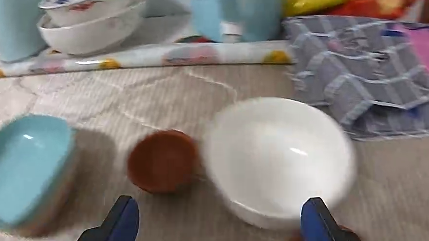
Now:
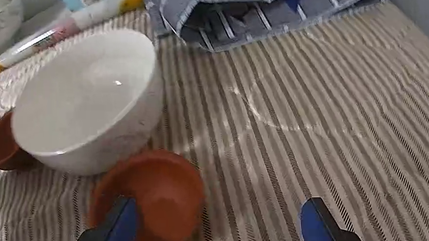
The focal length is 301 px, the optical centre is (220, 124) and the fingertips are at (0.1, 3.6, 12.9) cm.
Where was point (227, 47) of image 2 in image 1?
[369, 139]
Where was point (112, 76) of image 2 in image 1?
[292, 143]
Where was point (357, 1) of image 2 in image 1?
out of view
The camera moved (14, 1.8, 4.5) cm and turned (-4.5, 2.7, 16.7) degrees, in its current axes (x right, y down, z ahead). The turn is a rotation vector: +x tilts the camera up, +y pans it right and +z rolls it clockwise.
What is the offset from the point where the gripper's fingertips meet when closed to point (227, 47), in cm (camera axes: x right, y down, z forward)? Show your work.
Same point in image 1: (369, 139)
Lens distortion: too large to triangulate
Depth ≈ 27.3 cm
Right of the camera = (x − centre x) × depth / focal length = (227 − 220) × 27.3 / 301 = 0.6 cm
Down from the camera = (y − centre y) × depth / focal length = (47 − 124) × 27.3 / 301 = -7.0 cm
Offset = (right, down, depth) − fingertips = (0.6, -7.0, 27.3) − (0.1, 3.6, 12.9) = (0.5, -10.6, 14.4) cm
Would the fingertips close on that exact spot? no
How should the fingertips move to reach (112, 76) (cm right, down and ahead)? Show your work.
Same point in image 1: (292, 143)
Lens distortion: small
With the camera's turn undone = (292, 143) rotated by (4.5, -2.7, -16.7) degrees = (276, 100)
Parallax in x = 276 − 112 = 164 px
Pixels from centre = 276 − 220 = 56 px
Depth = (focal length × move right − pixels from centre × move ahead) / parallax = (301 × 14 − 56 × 4.5) / 164 = (4214 − 252) / 164 = 3962 / 164 = 24.2 cm
Right of the camera ≈ -9.2 cm
Down from the camera ≈ -4.0 cm
Offset = (right, down, depth) − fingertips = (-9.2, -4.0, 24.2) − (0.1, 3.6, 12.9) = (-9.3, -7.6, 11.3) cm
Would the fingertips close on that exact spot? no
